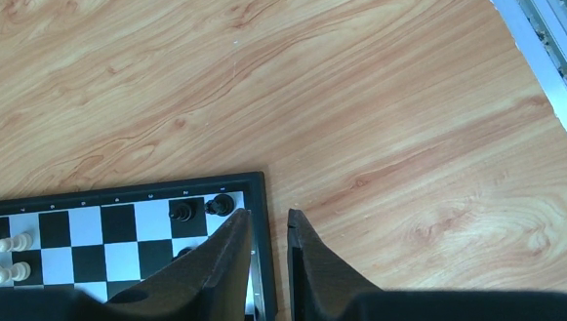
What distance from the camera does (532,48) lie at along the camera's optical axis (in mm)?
311

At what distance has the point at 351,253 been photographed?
0.325 metres

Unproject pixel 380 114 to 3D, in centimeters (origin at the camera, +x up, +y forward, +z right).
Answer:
(3.5, 32.4, 7.4)

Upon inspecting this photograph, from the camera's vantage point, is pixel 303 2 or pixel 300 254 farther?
pixel 303 2

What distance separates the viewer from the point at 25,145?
0.395m

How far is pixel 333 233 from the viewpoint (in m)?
0.329

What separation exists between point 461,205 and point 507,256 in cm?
4.8

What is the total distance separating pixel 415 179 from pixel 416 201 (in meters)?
0.017

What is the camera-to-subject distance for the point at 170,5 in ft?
1.201

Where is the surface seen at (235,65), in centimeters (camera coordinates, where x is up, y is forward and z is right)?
(7.9, 35.1, -4.0)

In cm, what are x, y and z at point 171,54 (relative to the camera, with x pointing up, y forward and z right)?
(9.2, 36.4, -9.7)

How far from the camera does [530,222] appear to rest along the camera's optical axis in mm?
298

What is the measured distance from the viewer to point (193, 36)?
360mm

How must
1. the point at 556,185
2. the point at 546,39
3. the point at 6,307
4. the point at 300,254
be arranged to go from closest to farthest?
1. the point at 6,307
2. the point at 300,254
3. the point at 556,185
4. the point at 546,39

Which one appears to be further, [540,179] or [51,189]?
[51,189]

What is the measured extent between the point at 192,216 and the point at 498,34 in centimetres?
26.9

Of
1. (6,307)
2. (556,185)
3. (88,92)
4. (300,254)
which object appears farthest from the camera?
(88,92)

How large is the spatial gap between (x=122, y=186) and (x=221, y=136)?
9.4 cm

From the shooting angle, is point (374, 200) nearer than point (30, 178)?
Yes

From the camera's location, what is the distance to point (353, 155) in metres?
0.327

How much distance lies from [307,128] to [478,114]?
12.8 cm

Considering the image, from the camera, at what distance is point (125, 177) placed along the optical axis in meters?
0.371

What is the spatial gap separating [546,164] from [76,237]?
14.87 inches
